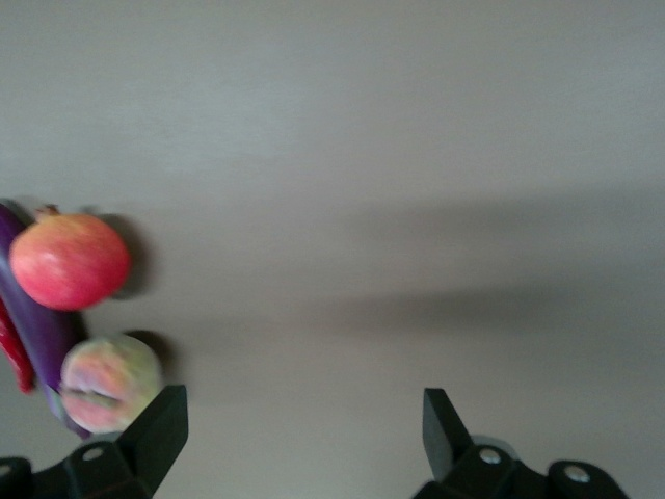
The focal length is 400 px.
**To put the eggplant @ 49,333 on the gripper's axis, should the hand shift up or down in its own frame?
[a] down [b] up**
[a]

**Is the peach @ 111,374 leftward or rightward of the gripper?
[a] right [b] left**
[b]

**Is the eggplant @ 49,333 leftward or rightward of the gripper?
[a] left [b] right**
[a]

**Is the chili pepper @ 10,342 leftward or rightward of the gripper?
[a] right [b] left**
[b]

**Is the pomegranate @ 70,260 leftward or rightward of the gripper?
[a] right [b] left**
[b]

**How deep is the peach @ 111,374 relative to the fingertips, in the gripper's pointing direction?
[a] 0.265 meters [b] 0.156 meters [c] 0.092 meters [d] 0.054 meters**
[b]

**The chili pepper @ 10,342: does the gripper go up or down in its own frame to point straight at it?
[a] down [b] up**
[a]

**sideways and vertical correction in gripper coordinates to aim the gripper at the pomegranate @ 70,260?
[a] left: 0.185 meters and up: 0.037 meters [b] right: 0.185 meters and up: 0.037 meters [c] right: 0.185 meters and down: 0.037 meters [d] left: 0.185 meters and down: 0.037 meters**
[a]

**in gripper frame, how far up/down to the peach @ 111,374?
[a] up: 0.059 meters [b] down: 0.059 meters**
[b]

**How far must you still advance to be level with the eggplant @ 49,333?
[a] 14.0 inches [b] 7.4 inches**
[b]

